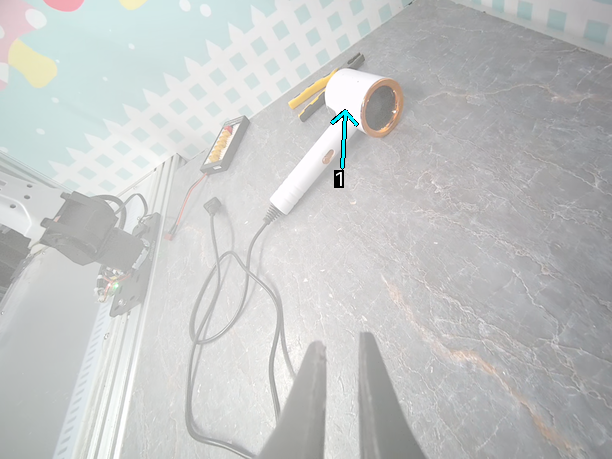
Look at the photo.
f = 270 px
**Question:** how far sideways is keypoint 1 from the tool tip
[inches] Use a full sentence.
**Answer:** I need to move sideways to line up with keypoint 1, and the move is 0.4 inches right.

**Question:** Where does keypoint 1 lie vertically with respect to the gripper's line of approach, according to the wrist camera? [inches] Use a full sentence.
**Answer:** In gripper coordinates, the vertical delta from the gripper's pointing axis to keypoint 1 is 1.1 inches up.

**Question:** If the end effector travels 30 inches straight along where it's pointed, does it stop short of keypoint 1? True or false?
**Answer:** false

